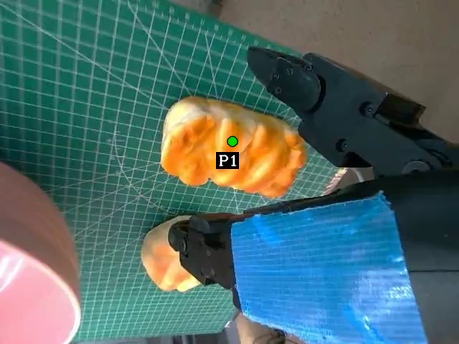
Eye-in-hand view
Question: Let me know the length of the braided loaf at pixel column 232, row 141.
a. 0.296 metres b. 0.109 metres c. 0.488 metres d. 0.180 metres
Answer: b.

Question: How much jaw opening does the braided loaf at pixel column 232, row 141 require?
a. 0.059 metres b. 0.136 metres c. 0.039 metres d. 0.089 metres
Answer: a.

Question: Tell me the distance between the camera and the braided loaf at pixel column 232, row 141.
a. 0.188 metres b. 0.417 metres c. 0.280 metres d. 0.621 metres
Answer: a.

